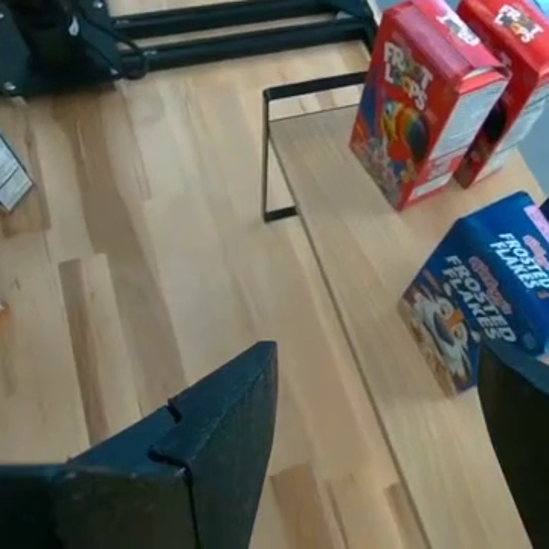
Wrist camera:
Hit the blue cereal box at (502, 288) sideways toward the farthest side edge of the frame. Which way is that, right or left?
Left
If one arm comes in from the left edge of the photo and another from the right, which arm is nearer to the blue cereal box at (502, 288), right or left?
Right
